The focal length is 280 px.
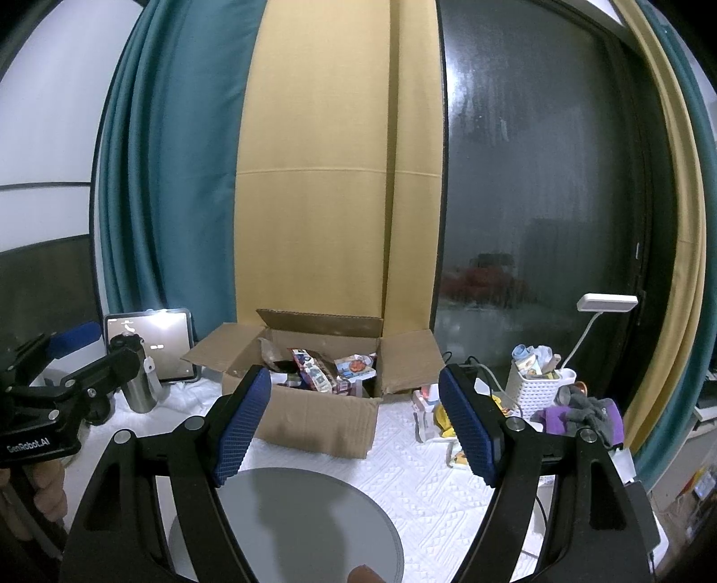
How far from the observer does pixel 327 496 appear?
318 mm

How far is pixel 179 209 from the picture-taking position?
0.499m

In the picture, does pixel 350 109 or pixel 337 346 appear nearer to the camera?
pixel 350 109

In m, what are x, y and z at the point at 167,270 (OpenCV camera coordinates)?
(-0.441, -0.049, 0.534)

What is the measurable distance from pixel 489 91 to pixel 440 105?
28.6cm

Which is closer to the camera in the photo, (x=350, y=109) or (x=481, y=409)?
(x=481, y=409)

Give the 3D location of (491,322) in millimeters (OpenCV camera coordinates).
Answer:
(414, 95, 767)

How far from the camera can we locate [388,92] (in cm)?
44.5

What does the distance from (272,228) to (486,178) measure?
518 millimetres

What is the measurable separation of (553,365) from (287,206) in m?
0.623

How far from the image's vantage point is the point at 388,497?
32.0 cm

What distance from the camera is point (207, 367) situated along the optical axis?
414mm

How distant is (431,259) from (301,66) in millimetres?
474

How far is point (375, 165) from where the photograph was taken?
494 mm

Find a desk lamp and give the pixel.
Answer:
[605,304]

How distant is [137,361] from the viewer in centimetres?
11.1

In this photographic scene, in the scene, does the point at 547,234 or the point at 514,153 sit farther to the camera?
the point at 547,234

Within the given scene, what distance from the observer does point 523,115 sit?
0.508 meters
